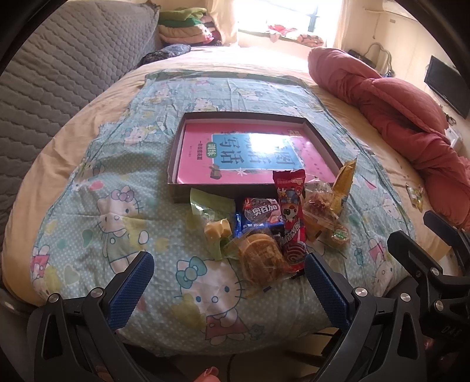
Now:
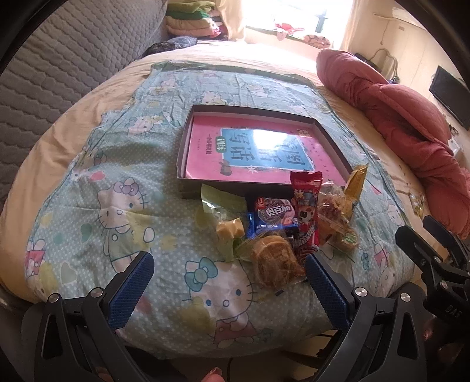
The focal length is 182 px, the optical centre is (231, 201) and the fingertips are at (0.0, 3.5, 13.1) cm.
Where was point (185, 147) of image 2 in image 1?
[176, 154]
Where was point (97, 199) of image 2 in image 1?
[97, 206]
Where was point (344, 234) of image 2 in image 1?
[334, 230]
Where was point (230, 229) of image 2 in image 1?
[217, 229]
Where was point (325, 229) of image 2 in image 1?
[313, 225]
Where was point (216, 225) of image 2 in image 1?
[204, 226]
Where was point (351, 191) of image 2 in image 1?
[339, 187]
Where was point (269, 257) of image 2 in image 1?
[253, 254]
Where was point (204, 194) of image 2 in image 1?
[193, 198]
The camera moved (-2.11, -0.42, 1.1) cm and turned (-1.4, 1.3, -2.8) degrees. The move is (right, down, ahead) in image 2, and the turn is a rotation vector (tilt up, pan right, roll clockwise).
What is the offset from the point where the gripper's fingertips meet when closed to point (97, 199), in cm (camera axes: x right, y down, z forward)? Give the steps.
In image 1: (97, 206)
Lens distortion: too large to triangulate
Estimated depth ~ 20.6 cm
Right of the camera ~ -18.8 cm
Down from the camera ~ -0.3 cm
From the fingertips = (right, down, depth) - fingertips = (-18.8, -0.3, 20.6) - (0.0, 3.5, 13.1) = (-18.8, -3.8, 7.5) cm
Between the fingers? no
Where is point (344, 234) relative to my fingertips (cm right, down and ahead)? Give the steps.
In image 1: (334, 230)
Lens distortion: too large to triangulate
Estimated depth ~ 21.5 cm
Right of the camera ~ 15.8 cm
Down from the camera ~ 4.5 cm
From the fingertips = (right, down, depth) - fingertips = (15.8, 4.5, 21.5) - (0.0, 3.5, 13.1) = (15.8, 1.0, 8.4) cm
Between the fingers? no
